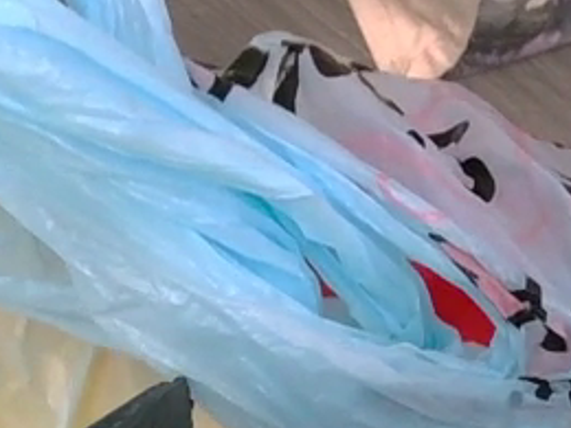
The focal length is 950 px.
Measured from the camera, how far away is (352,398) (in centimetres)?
14.5

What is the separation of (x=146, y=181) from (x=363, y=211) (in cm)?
3.3

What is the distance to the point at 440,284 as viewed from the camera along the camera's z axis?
149 mm

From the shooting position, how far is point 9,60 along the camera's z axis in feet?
0.448

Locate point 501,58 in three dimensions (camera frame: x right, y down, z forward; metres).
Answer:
(0.085, -0.060, 0.372)

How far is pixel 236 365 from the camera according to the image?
0.479 feet

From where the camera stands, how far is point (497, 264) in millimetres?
153

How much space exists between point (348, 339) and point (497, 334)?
0.025m

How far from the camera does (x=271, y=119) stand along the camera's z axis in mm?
152

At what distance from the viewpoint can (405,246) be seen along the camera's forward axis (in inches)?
5.82

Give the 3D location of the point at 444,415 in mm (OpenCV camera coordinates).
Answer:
(25, 32, 146)

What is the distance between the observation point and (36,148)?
0.146 metres

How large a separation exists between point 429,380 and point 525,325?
0.019m

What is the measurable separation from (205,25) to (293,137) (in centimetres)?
23.2

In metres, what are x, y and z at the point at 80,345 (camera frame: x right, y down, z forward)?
(-0.042, 0.028, 0.200)

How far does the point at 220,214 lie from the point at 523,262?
0.052 m

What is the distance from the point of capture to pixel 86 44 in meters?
0.139
